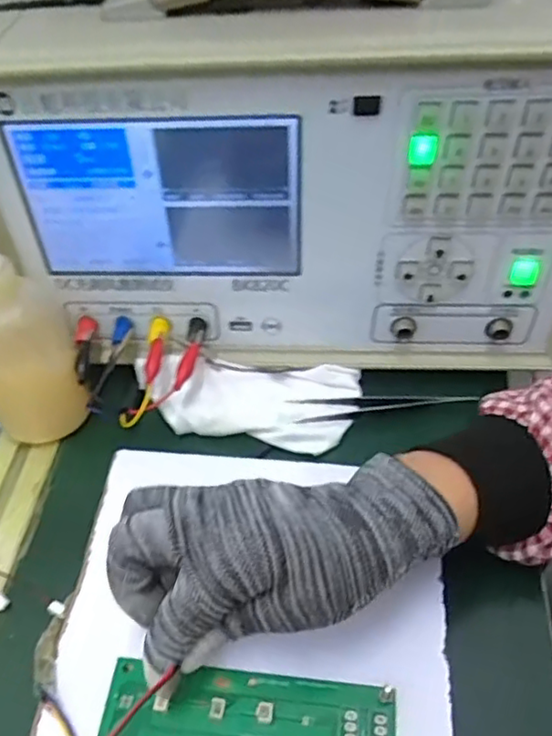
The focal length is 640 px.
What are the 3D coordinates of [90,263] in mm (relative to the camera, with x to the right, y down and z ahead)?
(-115, -60, 415)

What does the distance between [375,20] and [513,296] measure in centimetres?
16.5

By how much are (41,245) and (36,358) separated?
0.233ft

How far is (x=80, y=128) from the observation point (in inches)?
14.31

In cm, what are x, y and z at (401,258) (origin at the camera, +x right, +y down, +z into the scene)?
(7.3, -5.8, 39.9)

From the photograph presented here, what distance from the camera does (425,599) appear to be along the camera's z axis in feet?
1.035

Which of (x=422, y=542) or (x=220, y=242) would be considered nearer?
(x=422, y=542)

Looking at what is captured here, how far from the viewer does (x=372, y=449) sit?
0.413 m

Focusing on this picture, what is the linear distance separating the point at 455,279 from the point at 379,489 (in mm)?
163

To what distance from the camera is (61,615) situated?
1.028ft

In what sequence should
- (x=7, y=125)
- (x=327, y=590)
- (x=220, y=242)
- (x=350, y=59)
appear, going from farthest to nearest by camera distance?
1. (x=220, y=242)
2. (x=7, y=125)
3. (x=350, y=59)
4. (x=327, y=590)

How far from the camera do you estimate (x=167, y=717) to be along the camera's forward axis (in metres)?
0.268

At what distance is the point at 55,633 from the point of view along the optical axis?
304 millimetres

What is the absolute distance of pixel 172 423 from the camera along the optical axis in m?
0.419

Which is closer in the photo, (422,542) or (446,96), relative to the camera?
(422,542)

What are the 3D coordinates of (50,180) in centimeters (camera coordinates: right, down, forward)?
(-12.7, -9.9, 38.4)

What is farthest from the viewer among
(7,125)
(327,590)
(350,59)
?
(7,125)

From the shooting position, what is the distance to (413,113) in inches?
13.81

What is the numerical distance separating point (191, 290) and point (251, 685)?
0.805 feet

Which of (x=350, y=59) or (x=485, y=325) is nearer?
(x=350, y=59)

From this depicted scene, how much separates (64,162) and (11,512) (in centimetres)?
20.3

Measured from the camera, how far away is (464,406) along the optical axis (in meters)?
0.423
